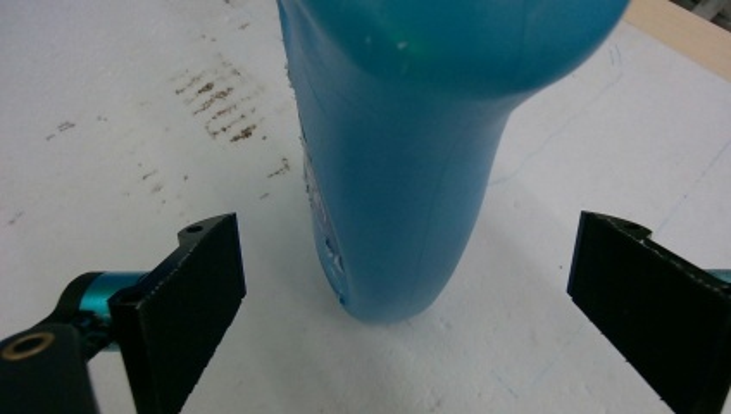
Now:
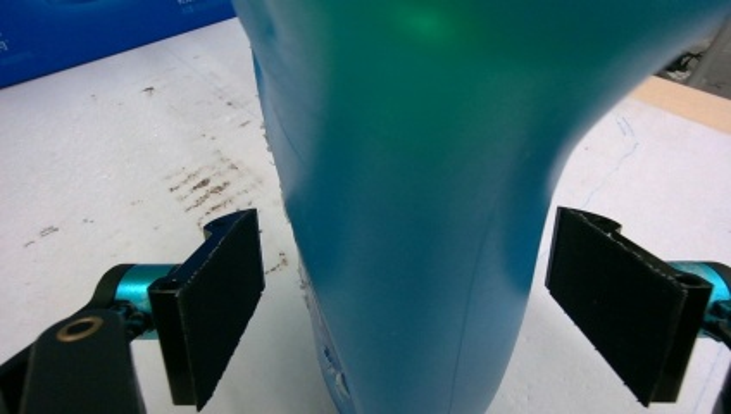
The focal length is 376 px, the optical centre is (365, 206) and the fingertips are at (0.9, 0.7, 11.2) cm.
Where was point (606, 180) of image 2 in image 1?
[584, 108]
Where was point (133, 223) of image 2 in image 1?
[145, 123]
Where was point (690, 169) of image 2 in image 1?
[662, 103]
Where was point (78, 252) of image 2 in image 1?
[98, 148]
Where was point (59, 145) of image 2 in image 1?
[56, 36]
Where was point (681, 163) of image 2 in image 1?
[657, 96]
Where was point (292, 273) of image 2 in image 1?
[293, 177]
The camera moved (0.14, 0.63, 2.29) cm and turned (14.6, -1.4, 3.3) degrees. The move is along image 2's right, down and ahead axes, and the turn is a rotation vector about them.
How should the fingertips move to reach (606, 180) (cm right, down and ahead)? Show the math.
Match in image 1: (584, 108)
Lens distortion: small
With the camera's turn undone = (584, 108) rotated by (-14.6, 1.4, -3.3) degrees = (585, 193)
Shift in x = 585 - 606 = -21 px
Pixels from centre = 585 - 365 = 220 px
Depth = (focal length * move right - pixels from centre * move ahead) / shift = (376 * 0.14 - 220 * 2.29) / (-21) = (52.64 - 503.8) / (-21) = -451.16 / (-21) = 21.5 cm
Right of the camera = (x - centre x) * depth / focal length = (606 - 365) * 21.5 / 376 = 13.8 cm
Down from the camera = (y - centre y) * depth / focal length = (180 - 206) * 21.5 / 376 = -1.5 cm
Offset = (right, down, depth) - fingertips = (13.8, -1.5, 21.5) - (0.9, 0.7, 11.2) = (12.9, -2.2, 10.3) cm
If I closed now, would that point be between the fingertips? no
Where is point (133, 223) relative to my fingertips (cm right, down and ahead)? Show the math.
Match in image 1: (145, 123)
Lens distortion: small
With the camera's turn undone = (145, 123) rotated by (-14.6, 1.4, -3.3) degrees = (160, 233)
Shift in x = 160 - 133 = 27 px
Pixels from centre = 160 - 365 = -205 px
Depth = (focal length * move right - pixels from centre * move ahead) / shift = (376 * 0.14 - (-205) * 2.29) / 27 = (52.64 - (-469.45)) / 27 = 522.09 / 27 = 19.3 cm
Right of the camera = (x - centre x) * depth / focal length = (133 - 365) * 19.3 / 376 = -11.9 cm
Down from the camera = (y - centre y) * depth / focal length = (223 - 206) * 19.3 / 376 = 0.9 cm
Offset = (right, down, depth) - fingertips = (-11.9, 0.9, 19.3) - (0.9, 0.7, 11.2) = (-12.8, 0.2, 8.1) cm
If I closed now, would that point be between the fingertips? no
